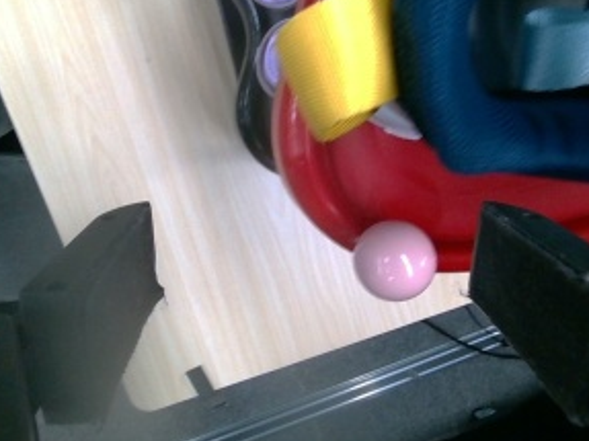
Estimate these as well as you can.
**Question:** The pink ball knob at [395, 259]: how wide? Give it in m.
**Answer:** 0.030 m or so.

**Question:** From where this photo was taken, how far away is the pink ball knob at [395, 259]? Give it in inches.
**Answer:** About 6.5 in.

